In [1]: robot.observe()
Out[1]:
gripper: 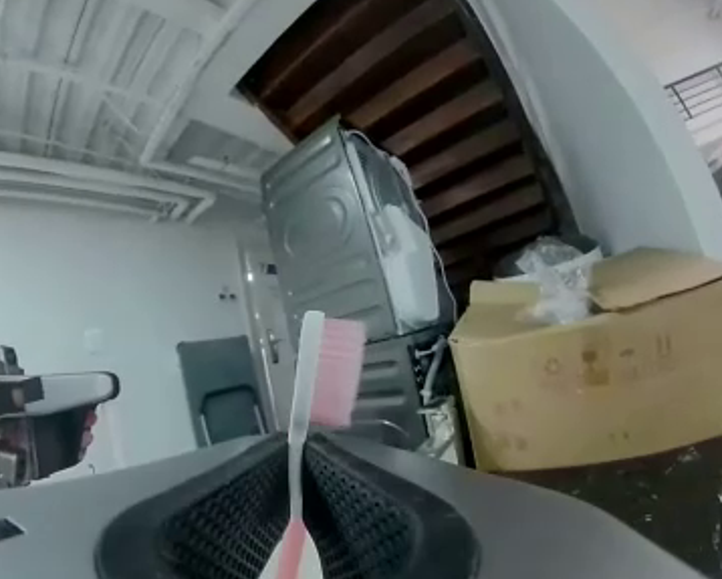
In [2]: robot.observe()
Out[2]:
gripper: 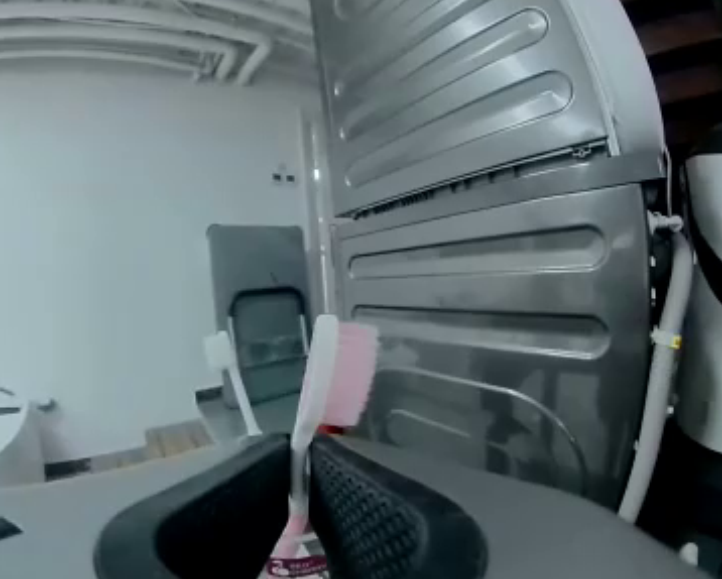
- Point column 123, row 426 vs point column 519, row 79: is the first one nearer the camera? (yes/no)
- no
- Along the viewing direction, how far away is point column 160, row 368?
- Point column 160, row 368 is at a depth of 1.50 m.
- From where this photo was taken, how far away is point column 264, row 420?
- Point column 264, row 420 sits 1.54 m from the camera.
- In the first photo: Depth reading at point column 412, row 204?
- Seen from the camera, point column 412, row 204 lies at a depth of 1.29 m.
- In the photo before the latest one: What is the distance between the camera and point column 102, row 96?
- Measured from the camera, point column 102, row 96 is 1.23 m away.
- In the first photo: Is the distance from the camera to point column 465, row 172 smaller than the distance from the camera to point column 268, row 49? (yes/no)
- no
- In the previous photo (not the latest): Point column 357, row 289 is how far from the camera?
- Looking through the camera, point column 357, row 289 is about 1.03 m away.
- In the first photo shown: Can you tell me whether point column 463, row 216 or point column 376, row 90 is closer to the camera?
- Checking point column 463, row 216 against point column 376, row 90, the one with less depth is point column 376, row 90.
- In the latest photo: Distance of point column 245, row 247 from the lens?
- The estimated depth of point column 245, row 247 from the camera is 1.70 m.
